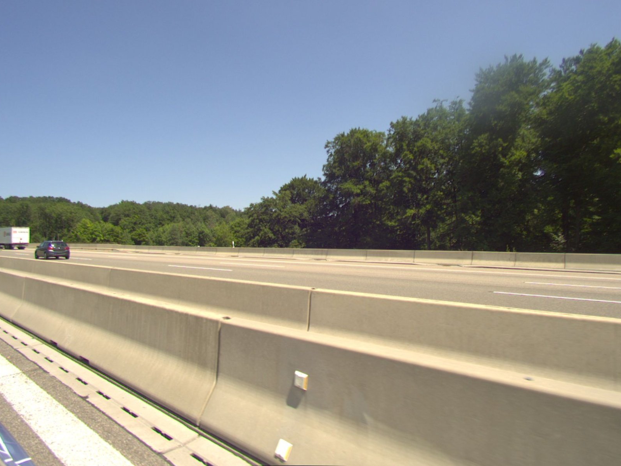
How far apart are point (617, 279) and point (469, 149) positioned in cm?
3266

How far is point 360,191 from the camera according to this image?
62.8 m

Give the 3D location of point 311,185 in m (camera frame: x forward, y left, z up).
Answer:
(76.34, -0.25, 9.17)

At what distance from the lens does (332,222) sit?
6527 cm

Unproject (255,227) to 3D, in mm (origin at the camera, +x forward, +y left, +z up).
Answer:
(73423, 10465, 1011)

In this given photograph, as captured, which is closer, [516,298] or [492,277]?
[516,298]

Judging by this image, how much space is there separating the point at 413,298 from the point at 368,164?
57.3 meters

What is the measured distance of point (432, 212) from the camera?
54080 millimetres

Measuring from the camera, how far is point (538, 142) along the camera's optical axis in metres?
40.0

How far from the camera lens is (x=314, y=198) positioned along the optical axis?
2630 inches

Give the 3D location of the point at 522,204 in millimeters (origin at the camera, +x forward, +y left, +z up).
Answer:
(41785, -22552, 2970)

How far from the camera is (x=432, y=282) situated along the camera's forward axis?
13.4m

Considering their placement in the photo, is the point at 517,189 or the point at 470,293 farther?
the point at 517,189

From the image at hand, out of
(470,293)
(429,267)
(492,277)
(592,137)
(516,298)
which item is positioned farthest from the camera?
(592,137)

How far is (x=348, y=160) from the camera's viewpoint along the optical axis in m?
64.2

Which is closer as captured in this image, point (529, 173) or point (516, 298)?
point (516, 298)

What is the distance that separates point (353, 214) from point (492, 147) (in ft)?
77.7

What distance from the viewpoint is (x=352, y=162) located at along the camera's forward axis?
60306mm

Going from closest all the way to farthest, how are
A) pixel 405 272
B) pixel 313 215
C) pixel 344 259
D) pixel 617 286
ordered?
pixel 617 286, pixel 405 272, pixel 344 259, pixel 313 215

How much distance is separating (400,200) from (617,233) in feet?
82.1

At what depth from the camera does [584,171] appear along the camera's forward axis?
128 feet

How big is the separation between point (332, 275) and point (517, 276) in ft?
24.5

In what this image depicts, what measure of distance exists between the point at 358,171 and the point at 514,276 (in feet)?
160
